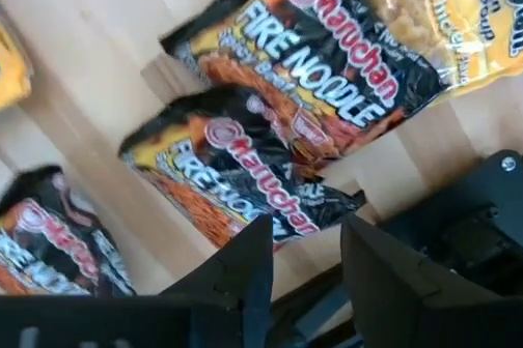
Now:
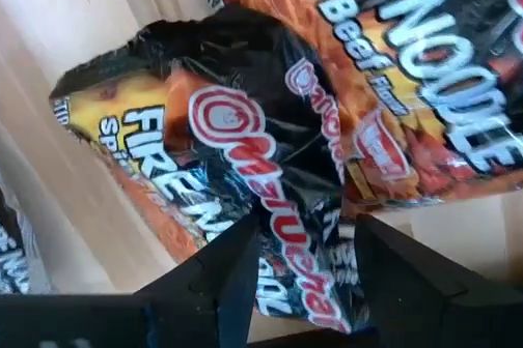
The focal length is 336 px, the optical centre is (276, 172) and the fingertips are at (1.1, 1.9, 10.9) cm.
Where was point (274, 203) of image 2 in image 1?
[257, 169]
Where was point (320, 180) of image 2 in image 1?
[276, 149]
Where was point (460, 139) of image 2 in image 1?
[345, 113]
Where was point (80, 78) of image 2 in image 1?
[136, 137]
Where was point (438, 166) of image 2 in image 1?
[341, 130]
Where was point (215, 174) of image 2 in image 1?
[225, 160]
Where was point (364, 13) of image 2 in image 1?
[275, 67]
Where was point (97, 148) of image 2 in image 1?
[155, 172]
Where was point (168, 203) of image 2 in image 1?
[201, 190]
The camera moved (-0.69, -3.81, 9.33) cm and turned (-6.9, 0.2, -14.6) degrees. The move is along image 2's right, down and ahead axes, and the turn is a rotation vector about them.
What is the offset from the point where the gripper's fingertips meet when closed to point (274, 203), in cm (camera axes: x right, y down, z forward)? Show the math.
In image 1: (257, 169)
Lens distortion: small
With the camera's turn undone = (257, 169) rotated by (6.9, -0.2, 14.6) degrees = (262, 124)
Shift in y = 124 − 203 = -79 px
Pixels from centre = 124 − 172 = -48 px
Depth = (focal length × move down − pixels from centre × move ahead) / shift = (336 × (-3.81) − (-48) × 9.33) / (-79) = (-1280.16 − (-447.84)) / (-79) = -832.32 / (-79) = 10.5 cm
Right of the camera = (x − centre x) × depth / focal length = (274 − 276) × 10.5 / 336 = -0.1 cm
Down from the camera = (y − centre y) × depth / focal length = (203 − 172) × 10.5 / 336 = 1.0 cm
From the fingertips = (right, down, depth) − fingertips = (-0.1, 1.0, 10.5) − (1.1, 1.9, 10.9) = (-1.2, -0.9, -0.4) cm
Between the fingers? yes
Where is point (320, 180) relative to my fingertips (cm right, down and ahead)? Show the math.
In image 1: (276, 149)
Lens distortion: small
With the camera's turn undone = (276, 149) rotated by (6.9, -0.2, 14.6) degrees = (286, 109)
Shift in y = 109 − 180 = -71 px
Pixels from centre = 109 − 172 = -63 px
Depth = (focal length × move down − pixels from centre × move ahead) / shift = (336 × (-3.81) − (-63) × 9.33) / (-71) = (-1280.16 − (-587.79)) / (-71) = -692.37 / (-71) = 9.8 cm
Right of the camera = (x − centre x) × depth / focal length = (320 − 276) × 9.8 / 336 = 1.3 cm
Down from the camera = (y − centre y) × depth / focal length = (180 − 172) × 9.8 / 336 = 0.2 cm
From the fingertips = (right, down, depth) − fingertips = (1.3, 0.2, 9.8) − (1.1, 1.9, 10.9) = (0.2, -1.7, -1.1) cm
Between the fingers? no
